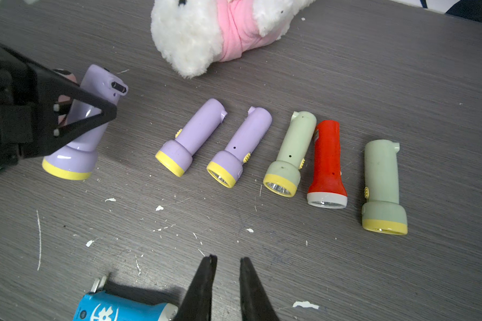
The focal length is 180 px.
Which is closest to the pincers, the pink toy or the purple flashlight at <175, 153>?
A. the purple flashlight
B. the pink toy
A
